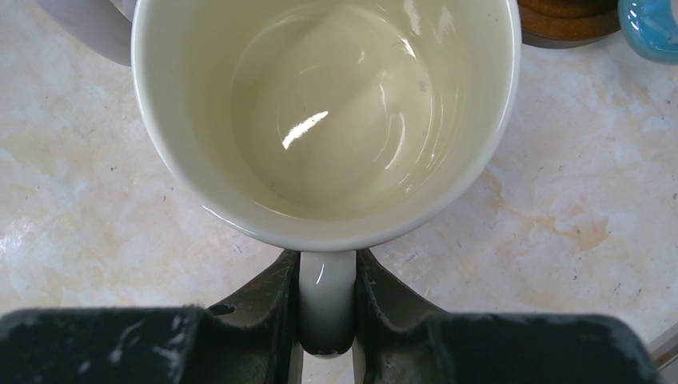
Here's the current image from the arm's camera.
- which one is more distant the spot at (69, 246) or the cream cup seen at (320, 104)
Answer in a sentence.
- Between the spot at (69, 246) and the cream cup seen at (320, 104), the one lying at greater depth is the spot at (69, 246).
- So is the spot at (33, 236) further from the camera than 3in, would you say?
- yes
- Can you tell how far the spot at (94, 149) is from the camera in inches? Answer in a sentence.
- The estimated depth of the spot at (94, 149) from the camera is 7.0in.
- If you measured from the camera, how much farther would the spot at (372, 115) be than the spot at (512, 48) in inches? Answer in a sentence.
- The additional distance from the camera to the spot at (372, 115), beyond the spot at (512, 48), is 1.9in.
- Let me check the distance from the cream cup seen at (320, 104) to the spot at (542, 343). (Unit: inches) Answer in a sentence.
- The 3D distance between the cream cup seen at (320, 104) and the spot at (542, 343) comes to 4.6in.
